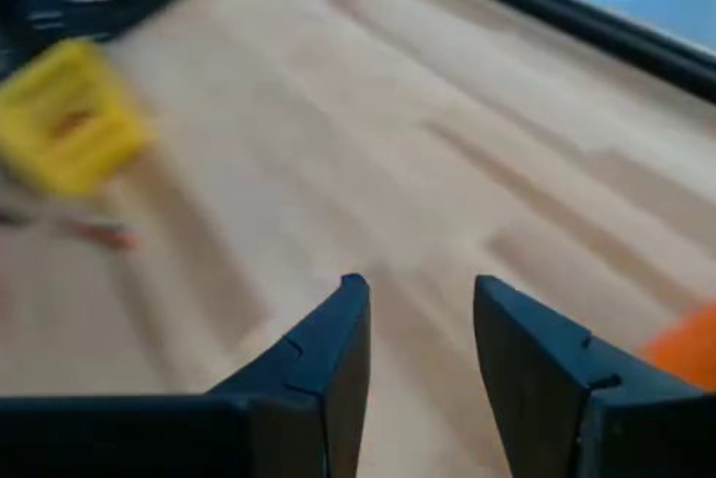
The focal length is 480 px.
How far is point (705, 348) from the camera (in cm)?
23.3
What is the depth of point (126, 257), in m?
0.388
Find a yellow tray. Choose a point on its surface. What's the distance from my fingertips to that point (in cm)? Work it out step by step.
Where the fingertips would meet: pixel (430, 295), depth ≈ 10.9 cm
Yellow tray: pixel (60, 106), depth ≈ 50.4 cm
Ahead = object depth - fingertip depth = 50.4 - 10.9 = 39.5 cm
Right of the fingertips ≈ -35.7 cm
Down from the fingertips ≈ -13.4 cm
Distance = sqrt(ahead^2 + right^2 + down^2) = sqrt(39.5^2 + (-35.7)^2 + (-13.4)^2) = 54.9 cm
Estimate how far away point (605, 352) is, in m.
0.069
